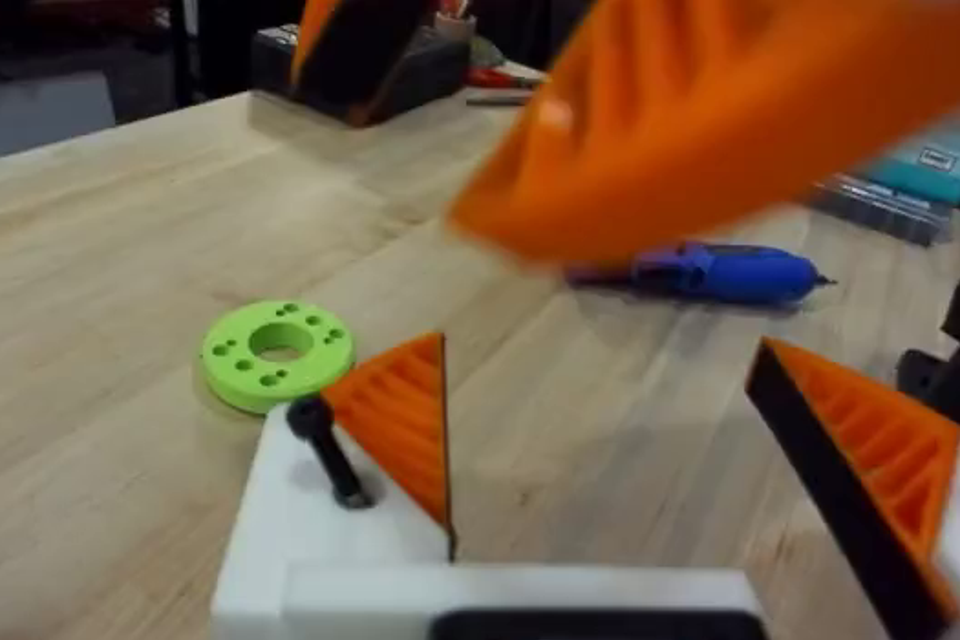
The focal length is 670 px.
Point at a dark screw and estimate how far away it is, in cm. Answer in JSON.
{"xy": [311, 416], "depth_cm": 13.0}
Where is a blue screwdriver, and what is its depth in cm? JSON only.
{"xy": [730, 273], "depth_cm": 52.0}
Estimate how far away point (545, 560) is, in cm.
32.9
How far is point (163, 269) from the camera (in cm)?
47.5
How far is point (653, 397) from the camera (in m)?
0.44
